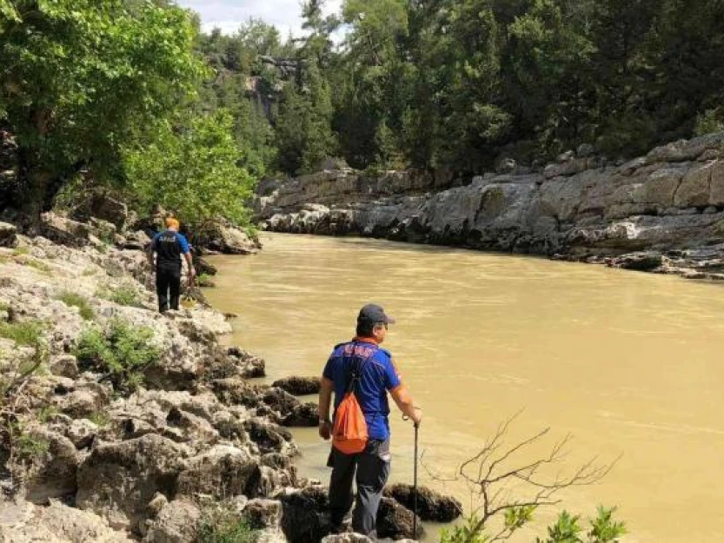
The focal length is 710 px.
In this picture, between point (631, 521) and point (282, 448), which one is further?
point (282, 448)

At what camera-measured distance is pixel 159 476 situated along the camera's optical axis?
5550mm

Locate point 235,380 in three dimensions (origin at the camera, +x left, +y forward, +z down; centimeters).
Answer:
(165, 932, 142)

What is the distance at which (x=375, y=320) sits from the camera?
550cm

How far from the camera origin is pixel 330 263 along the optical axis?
31.4 m

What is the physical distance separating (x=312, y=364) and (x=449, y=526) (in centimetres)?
597

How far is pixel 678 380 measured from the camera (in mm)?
11111

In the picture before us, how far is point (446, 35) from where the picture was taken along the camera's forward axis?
228ft

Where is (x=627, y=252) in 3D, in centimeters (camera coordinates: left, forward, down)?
(-1238, 3254, -89)

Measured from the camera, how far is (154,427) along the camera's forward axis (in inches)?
248

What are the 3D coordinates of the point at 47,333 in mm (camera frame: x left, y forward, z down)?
(3569, 8152, 701)

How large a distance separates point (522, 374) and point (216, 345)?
488 cm

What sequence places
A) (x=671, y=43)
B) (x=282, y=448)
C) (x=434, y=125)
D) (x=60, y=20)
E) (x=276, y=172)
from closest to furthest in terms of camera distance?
(x=282, y=448), (x=60, y=20), (x=671, y=43), (x=434, y=125), (x=276, y=172)

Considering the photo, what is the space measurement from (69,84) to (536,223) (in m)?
29.7

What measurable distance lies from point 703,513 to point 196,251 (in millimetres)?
25676

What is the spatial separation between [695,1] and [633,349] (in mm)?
31917

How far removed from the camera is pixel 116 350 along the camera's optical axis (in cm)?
816

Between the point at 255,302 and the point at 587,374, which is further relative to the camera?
the point at 255,302

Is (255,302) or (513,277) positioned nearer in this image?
(255,302)

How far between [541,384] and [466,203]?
34724 millimetres

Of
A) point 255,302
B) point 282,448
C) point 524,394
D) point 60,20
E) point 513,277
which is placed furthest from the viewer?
point 513,277

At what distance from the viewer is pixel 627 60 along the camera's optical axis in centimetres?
4311

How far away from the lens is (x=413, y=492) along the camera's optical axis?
632 cm
